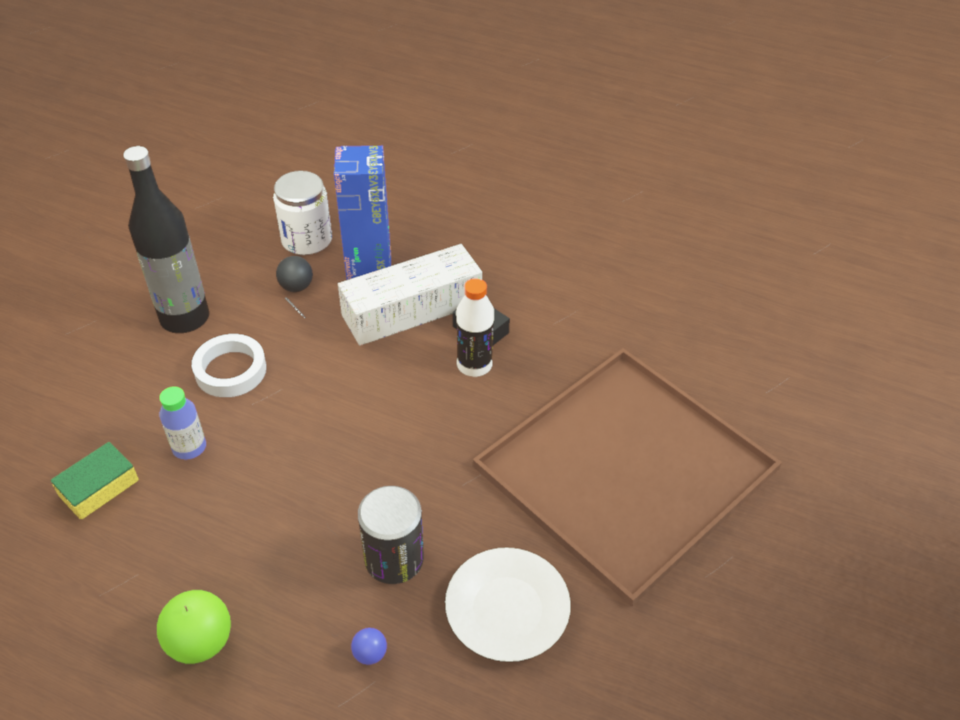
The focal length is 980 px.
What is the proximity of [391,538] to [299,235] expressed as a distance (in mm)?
631

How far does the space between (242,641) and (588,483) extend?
47.9 centimetres

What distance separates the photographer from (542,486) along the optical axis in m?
1.291

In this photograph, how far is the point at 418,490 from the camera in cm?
128.8

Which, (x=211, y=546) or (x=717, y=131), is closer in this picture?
(x=211, y=546)

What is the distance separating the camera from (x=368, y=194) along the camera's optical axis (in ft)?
4.653

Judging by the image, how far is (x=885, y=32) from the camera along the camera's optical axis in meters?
2.106

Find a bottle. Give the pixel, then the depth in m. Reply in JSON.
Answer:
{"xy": [474, 330], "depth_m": 1.354}

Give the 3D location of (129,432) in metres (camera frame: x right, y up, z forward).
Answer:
(-0.484, -0.100, 1.347)

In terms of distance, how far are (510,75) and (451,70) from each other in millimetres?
121

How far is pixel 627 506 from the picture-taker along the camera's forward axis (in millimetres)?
1272

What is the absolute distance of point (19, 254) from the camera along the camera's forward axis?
1591mm

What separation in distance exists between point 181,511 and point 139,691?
0.241 metres

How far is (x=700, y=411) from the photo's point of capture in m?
1.374

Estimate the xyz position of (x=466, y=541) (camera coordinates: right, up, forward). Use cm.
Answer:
(-1.7, -23.0, 123.7)

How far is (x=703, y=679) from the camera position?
1117 mm

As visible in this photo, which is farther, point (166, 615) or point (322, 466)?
point (322, 466)

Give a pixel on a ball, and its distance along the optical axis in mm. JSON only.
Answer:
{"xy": [294, 274], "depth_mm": 1498}
